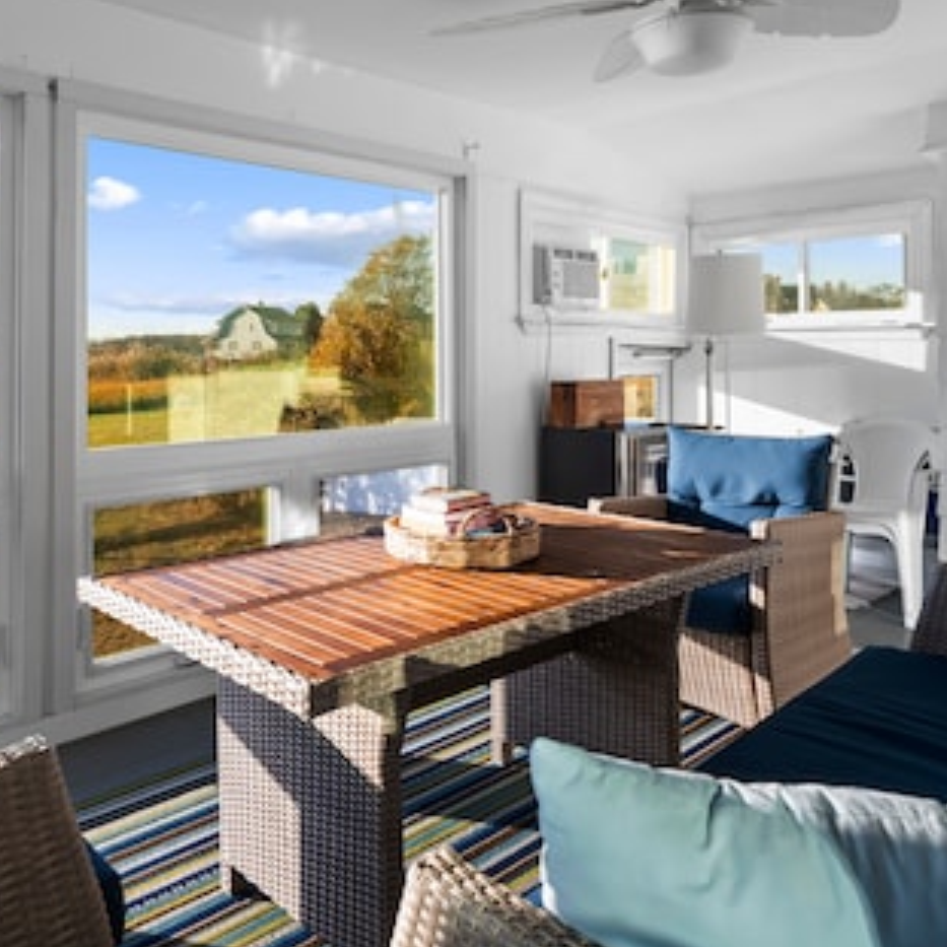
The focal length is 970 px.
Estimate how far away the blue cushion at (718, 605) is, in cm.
282.2
